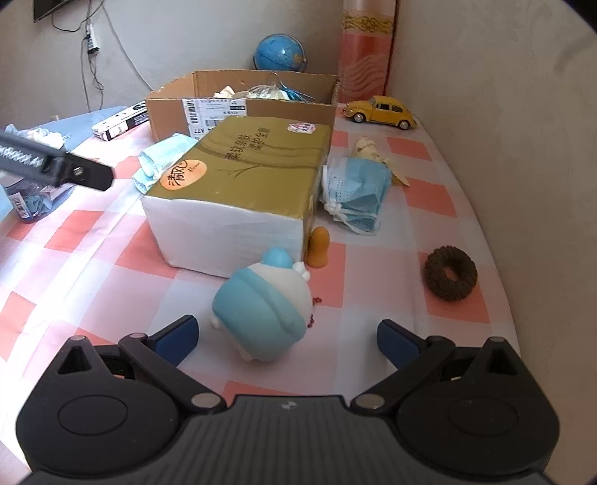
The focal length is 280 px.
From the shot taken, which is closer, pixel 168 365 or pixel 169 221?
pixel 168 365

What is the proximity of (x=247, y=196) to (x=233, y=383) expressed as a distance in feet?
0.316

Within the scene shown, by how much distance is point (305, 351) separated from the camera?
0.474 feet

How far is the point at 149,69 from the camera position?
1057 mm

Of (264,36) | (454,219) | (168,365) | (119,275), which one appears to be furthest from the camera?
(264,36)

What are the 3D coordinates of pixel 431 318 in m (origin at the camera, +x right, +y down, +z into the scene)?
(0.090, 0.040, 0.158)

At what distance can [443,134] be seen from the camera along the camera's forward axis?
33.0 centimetres

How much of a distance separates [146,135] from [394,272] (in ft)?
1.265

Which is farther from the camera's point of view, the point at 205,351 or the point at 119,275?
the point at 119,275

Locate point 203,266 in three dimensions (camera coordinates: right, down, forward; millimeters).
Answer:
(-55, 6, 170)

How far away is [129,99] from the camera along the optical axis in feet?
3.886

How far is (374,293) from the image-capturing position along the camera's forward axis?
0.562 feet

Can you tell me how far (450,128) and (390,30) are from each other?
0.560 metres

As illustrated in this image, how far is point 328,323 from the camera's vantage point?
157mm

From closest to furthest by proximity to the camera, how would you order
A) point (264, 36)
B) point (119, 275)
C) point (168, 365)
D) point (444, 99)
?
point (168, 365) < point (119, 275) < point (444, 99) < point (264, 36)

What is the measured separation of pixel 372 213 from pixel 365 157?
0.266ft

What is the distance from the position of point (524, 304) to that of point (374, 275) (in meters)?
0.126

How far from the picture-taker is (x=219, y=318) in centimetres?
12.0

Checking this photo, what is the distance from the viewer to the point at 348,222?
20.9cm

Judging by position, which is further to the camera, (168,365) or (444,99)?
(444,99)

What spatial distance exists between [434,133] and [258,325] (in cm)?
40.8

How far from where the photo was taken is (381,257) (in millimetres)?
193

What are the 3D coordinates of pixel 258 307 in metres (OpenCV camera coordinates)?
(-0.014, 0.022, 0.116)
